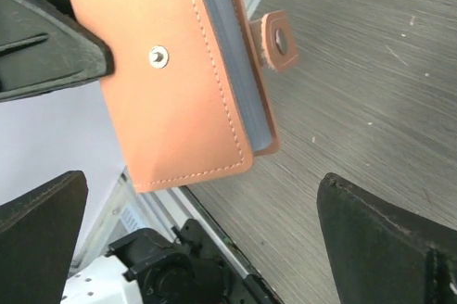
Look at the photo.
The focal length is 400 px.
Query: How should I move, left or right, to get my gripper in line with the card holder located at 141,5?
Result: The card holder located at 141,5? left.
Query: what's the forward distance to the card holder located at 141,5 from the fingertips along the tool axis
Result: 0.059 m in the pointing direction.
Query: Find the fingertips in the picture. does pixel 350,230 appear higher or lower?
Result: In the picture, pixel 350,230 appears lower than the fingertips.
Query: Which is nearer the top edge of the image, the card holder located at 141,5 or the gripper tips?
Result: The card holder located at 141,5 is closer to the top edge than the gripper tips.
